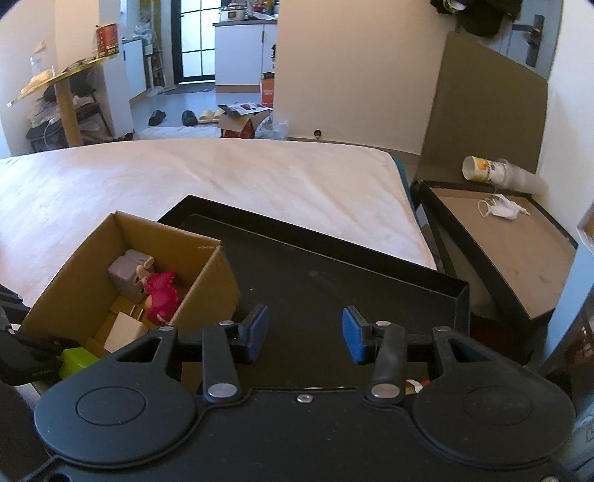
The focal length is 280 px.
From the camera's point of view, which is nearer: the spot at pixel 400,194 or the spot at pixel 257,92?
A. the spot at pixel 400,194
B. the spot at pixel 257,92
A.
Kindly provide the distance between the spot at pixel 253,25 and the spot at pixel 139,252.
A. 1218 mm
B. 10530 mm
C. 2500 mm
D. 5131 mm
C.
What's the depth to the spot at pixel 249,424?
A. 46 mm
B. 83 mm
A.
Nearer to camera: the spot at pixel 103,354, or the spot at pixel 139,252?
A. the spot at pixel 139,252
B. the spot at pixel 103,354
B.
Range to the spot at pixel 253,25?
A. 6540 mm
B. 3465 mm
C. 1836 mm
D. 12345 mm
C.
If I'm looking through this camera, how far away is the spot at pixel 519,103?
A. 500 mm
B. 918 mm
A.
